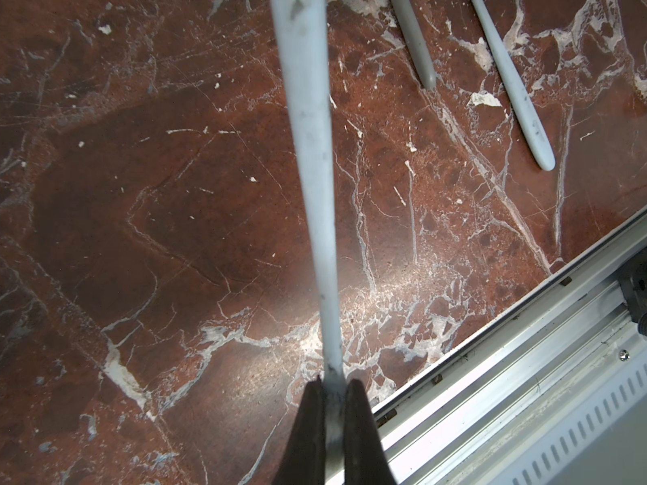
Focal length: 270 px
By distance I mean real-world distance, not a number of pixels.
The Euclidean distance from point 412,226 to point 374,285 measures 5.1 cm.
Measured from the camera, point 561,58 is 22.1 cm away.
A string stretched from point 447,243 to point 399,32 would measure 15.1 cm.
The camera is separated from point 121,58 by 16.8 cm.
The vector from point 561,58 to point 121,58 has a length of 33.0 cm.
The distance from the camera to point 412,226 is 20.4 cm.
